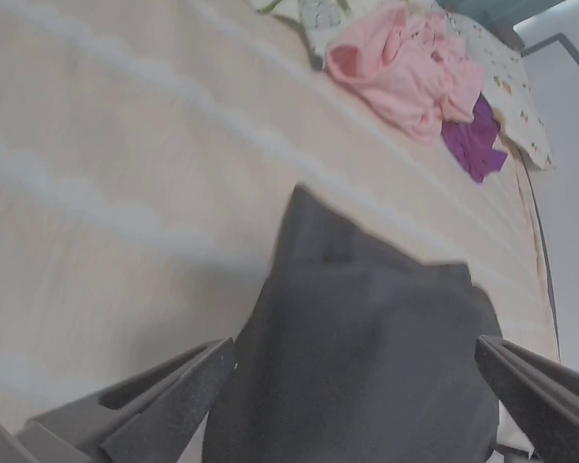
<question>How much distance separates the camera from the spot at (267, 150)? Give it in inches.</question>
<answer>6.5</answer>
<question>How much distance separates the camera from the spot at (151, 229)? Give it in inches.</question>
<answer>4.8</answer>
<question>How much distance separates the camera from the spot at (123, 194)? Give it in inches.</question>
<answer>4.6</answer>
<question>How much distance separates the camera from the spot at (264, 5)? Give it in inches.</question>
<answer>7.2</answer>
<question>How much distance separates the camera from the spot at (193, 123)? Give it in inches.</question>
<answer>5.5</answer>
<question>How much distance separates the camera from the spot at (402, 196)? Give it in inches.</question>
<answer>9.2</answer>
